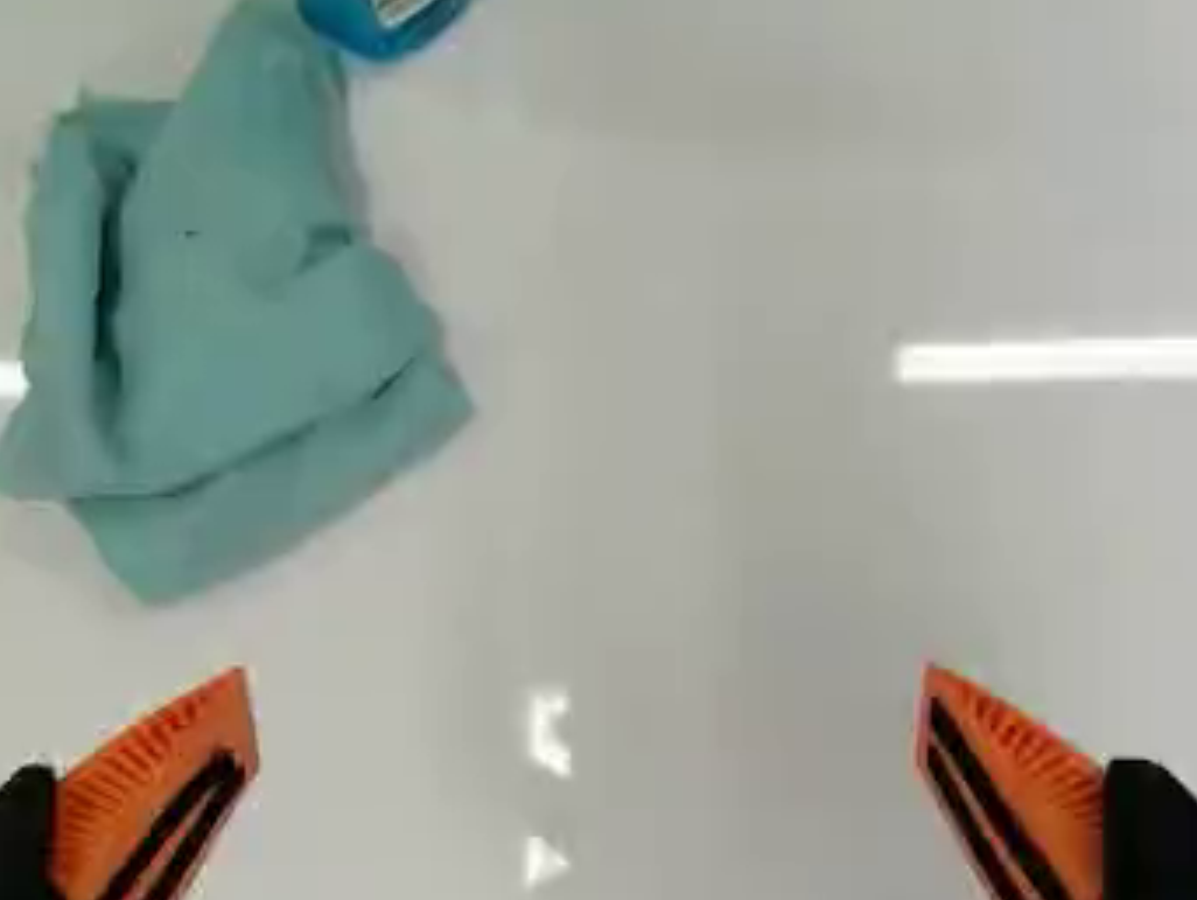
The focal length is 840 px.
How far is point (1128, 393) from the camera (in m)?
0.352
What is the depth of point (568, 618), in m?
0.347
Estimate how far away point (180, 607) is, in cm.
36.1
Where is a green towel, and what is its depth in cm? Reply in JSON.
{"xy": [236, 369], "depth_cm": 33.6}
